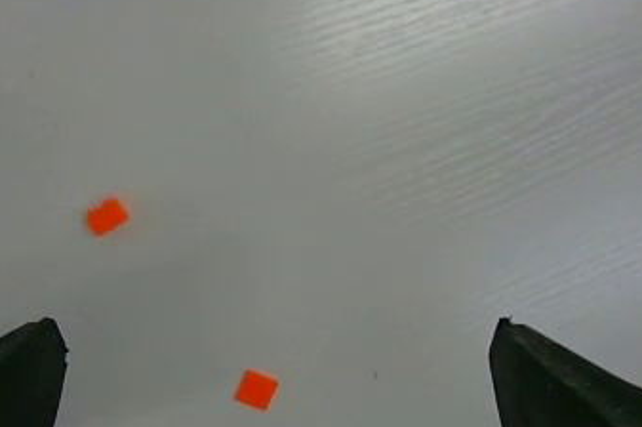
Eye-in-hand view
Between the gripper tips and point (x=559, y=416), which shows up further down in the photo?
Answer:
point (x=559, y=416)
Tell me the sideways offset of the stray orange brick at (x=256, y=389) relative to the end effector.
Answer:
left: 0.7 inches
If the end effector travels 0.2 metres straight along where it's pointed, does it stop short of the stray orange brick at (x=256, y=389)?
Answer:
no
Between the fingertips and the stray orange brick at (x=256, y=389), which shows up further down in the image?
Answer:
the stray orange brick at (x=256, y=389)
